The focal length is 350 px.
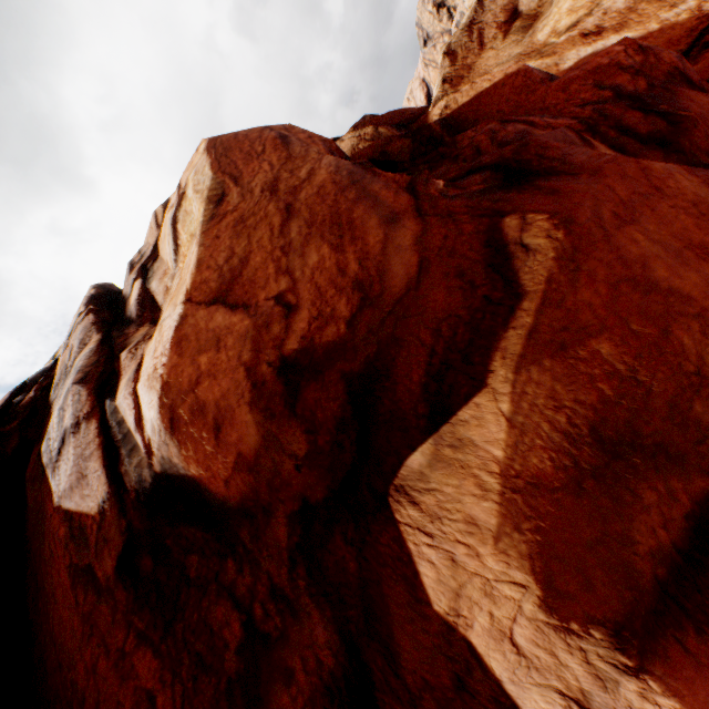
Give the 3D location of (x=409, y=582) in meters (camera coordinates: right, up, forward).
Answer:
(0.37, -1.52, 2.37)

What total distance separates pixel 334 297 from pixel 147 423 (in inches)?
80.7

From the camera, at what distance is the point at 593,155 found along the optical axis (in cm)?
286

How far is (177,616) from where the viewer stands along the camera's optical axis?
3.07 meters

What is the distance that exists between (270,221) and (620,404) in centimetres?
326

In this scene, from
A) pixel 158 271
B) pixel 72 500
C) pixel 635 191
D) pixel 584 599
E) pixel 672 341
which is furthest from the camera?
pixel 158 271

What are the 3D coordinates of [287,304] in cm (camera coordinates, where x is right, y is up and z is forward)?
(-60, 45, 318)

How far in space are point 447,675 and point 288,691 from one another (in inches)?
53.9

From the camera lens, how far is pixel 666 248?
7.39ft

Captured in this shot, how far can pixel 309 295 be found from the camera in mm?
3195

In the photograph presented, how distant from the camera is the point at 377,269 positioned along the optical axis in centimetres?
321

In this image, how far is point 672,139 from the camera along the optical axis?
3820 millimetres

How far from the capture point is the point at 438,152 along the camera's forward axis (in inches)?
240

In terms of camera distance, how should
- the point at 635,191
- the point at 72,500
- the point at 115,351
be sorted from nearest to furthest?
the point at 635,191, the point at 72,500, the point at 115,351

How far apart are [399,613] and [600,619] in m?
1.28

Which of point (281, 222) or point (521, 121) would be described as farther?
point (521, 121)

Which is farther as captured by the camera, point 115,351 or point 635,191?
point 115,351

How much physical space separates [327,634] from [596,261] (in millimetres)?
3283

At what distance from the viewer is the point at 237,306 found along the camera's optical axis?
3203 millimetres

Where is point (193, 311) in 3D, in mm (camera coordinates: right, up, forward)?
(-1464, 387, 3221)

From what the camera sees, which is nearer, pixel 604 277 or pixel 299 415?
pixel 604 277

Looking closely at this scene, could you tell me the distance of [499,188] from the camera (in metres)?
3.08

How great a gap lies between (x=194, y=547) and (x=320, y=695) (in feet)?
4.96
